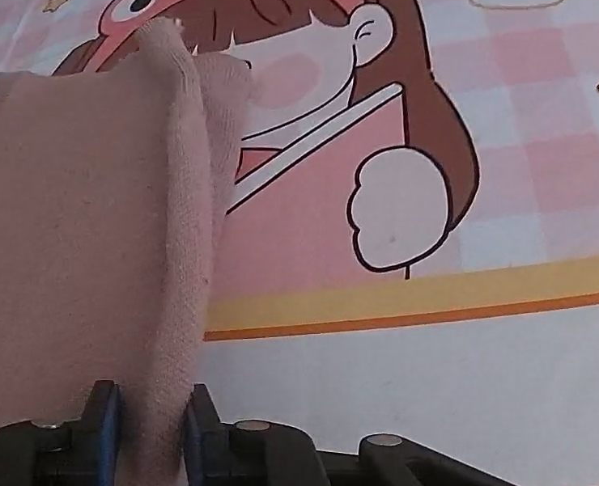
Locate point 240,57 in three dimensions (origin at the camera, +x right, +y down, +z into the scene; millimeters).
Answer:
(-23, -80, 253)

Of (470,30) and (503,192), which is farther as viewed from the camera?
(470,30)

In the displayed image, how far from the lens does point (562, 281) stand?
16.1cm

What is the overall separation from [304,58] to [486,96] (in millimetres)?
78

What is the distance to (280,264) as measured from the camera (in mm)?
192

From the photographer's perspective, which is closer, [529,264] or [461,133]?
[529,264]

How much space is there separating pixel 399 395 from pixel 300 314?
40 millimetres

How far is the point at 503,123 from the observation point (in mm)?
194

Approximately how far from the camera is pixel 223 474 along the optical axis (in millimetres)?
92

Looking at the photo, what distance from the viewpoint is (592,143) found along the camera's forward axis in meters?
0.180

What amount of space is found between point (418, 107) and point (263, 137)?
2.31 inches

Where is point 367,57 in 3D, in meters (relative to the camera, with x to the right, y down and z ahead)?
(0.029, -0.071, 0.229)

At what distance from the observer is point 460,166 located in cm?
19.1

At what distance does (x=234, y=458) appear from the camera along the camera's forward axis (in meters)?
0.096

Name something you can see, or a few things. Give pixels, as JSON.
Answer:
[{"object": "knitted sweater", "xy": [4, 234]}]

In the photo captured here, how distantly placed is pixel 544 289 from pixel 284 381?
0.261 ft

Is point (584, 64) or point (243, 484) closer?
point (243, 484)

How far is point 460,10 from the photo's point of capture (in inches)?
8.97
